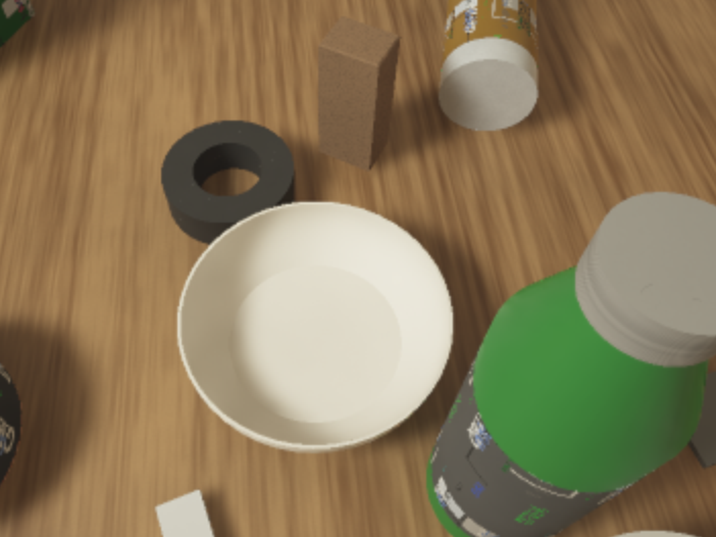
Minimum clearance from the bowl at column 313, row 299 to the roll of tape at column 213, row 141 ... 0.6 centimeters
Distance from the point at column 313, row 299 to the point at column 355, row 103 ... 8.9 centimeters
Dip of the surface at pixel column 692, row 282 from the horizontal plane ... 0 deg
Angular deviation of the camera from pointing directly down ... 31 deg
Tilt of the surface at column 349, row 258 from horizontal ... 35 deg
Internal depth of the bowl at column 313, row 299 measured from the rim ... 2.4 centimeters
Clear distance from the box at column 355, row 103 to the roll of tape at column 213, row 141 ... 1.9 centimeters
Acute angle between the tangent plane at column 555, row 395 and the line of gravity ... 21 deg
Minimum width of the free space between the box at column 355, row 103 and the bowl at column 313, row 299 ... 4.3 centimeters
